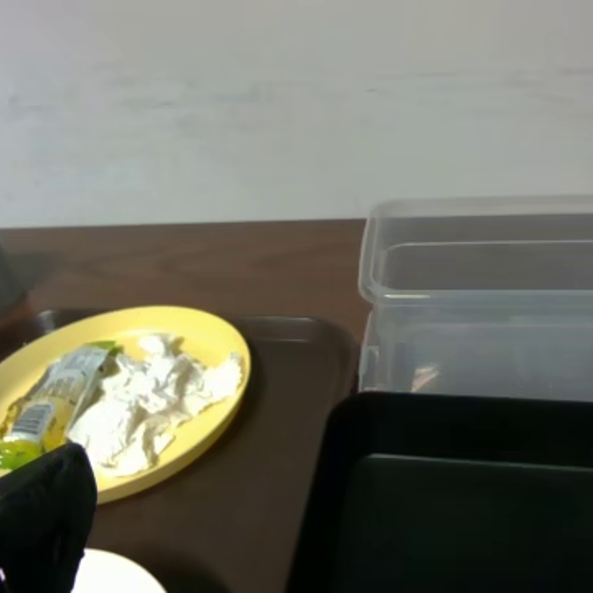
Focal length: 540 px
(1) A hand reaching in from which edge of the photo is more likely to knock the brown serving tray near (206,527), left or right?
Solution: left
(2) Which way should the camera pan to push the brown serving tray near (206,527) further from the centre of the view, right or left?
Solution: right
